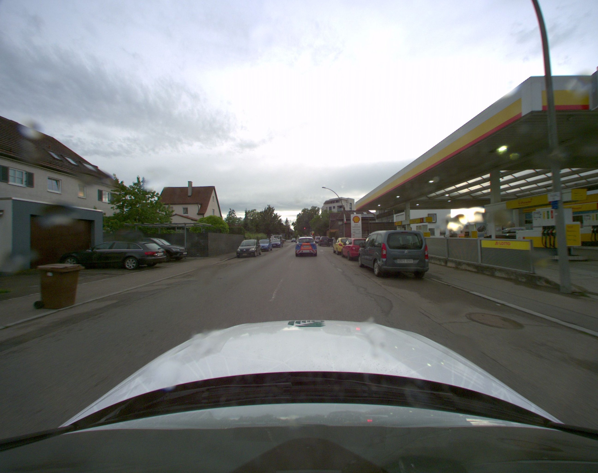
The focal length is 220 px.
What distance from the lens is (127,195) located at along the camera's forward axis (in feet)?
68.8

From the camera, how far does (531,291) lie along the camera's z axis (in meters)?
5.77

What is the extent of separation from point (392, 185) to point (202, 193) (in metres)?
32.2

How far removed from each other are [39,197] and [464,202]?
135 feet

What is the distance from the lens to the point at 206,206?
36591mm

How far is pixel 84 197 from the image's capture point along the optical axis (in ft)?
70.8

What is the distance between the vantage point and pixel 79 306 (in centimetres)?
579

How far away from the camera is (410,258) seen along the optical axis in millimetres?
7932

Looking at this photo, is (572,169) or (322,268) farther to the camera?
(572,169)

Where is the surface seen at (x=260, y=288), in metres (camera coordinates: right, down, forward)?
(-1.31, 1.60, 6.78)

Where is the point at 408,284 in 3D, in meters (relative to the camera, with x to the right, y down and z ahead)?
(3.36, 1.54, 7.16)

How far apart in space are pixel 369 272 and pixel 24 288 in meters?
12.0

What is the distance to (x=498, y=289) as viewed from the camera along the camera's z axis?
6100 mm

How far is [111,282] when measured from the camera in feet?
27.7

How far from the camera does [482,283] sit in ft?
22.5

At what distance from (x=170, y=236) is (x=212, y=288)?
13.7 meters

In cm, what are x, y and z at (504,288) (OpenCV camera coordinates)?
(560, 146, 621)

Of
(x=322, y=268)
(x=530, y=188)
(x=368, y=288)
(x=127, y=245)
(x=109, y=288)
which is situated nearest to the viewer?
(x=368, y=288)

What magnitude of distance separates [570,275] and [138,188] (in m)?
29.3

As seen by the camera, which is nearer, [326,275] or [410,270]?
[410,270]

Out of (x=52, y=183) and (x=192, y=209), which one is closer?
(x=52, y=183)

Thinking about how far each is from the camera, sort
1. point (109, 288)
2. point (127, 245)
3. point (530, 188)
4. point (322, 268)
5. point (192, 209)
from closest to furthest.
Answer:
point (109, 288) < point (322, 268) < point (127, 245) < point (530, 188) < point (192, 209)

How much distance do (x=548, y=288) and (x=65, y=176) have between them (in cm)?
3152
